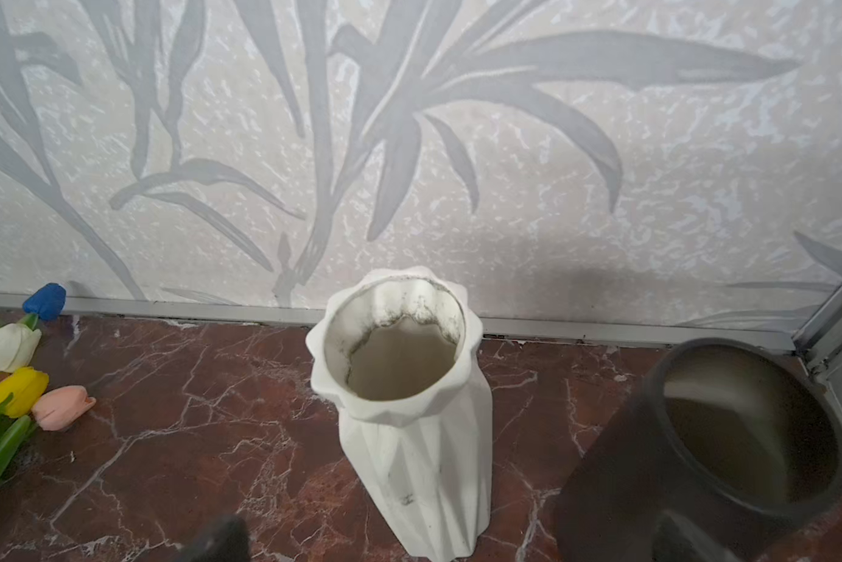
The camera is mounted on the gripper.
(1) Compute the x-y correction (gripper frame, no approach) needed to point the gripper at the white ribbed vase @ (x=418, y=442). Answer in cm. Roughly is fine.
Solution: left: 1 cm and down: 4 cm
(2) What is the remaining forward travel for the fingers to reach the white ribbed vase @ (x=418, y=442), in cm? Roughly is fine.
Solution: 6 cm
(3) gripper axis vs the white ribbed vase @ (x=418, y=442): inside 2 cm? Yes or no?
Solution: no
